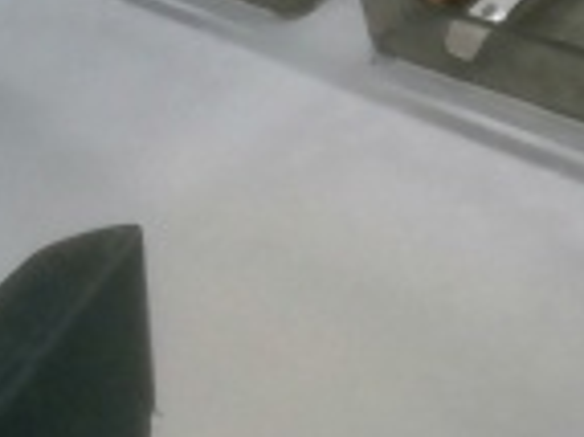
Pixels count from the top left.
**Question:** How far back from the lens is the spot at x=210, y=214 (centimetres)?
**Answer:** 31 centimetres

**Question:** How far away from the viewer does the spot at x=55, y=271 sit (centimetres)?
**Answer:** 9 centimetres

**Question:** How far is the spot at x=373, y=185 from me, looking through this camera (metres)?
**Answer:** 0.30 metres

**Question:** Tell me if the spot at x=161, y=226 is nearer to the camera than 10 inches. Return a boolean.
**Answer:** false

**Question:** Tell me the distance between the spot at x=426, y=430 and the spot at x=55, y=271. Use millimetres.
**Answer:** 164 millimetres

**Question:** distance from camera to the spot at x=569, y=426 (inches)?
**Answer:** 9 inches

